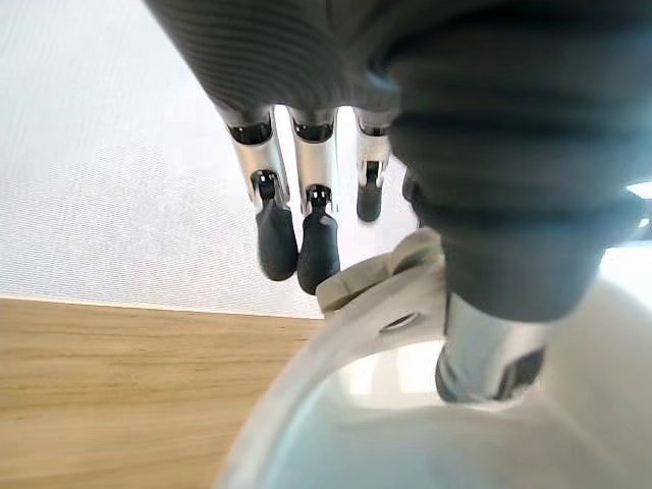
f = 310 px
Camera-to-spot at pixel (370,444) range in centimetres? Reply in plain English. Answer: The depth of the spot at pixel (370,444) is 9.2 centimetres.
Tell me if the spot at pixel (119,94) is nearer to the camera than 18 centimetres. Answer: yep
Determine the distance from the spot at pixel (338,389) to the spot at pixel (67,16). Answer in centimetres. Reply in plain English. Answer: Between the spot at pixel (338,389) and the spot at pixel (67,16), the distance is 17.1 centimetres.
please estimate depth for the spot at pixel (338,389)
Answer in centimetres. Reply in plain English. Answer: The distance from the camera to the spot at pixel (338,389) is 9.9 centimetres.
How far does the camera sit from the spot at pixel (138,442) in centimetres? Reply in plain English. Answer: The distance between the lens and the spot at pixel (138,442) is 11.3 centimetres.
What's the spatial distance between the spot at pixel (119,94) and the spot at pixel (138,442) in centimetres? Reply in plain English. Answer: In the real scene, the spot at pixel (119,94) and the spot at pixel (138,442) are separated by 13.6 centimetres, point to point.
